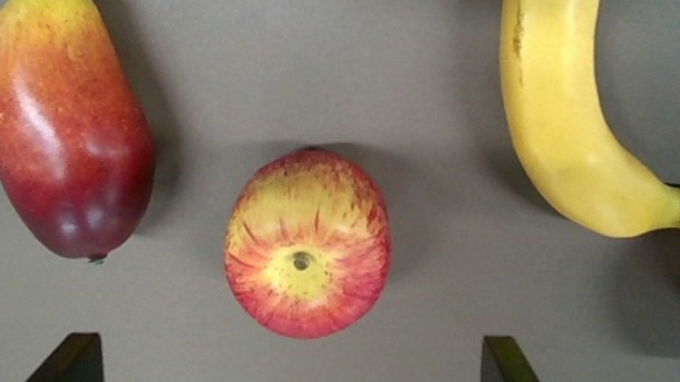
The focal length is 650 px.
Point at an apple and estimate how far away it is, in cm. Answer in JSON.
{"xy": [306, 248], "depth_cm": 25.2}
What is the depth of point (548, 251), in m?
0.307
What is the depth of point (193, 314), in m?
0.338
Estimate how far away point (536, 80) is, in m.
0.249
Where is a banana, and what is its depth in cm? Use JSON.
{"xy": [594, 181], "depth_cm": 25.8}
